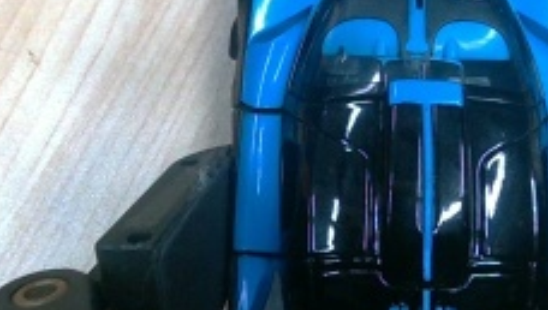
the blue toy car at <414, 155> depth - 7.4 cm
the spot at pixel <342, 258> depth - 7.6 cm
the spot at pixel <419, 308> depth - 7.2 cm
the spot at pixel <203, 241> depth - 7.9 cm
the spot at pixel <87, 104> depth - 12.4 cm
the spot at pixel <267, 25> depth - 8.6 cm
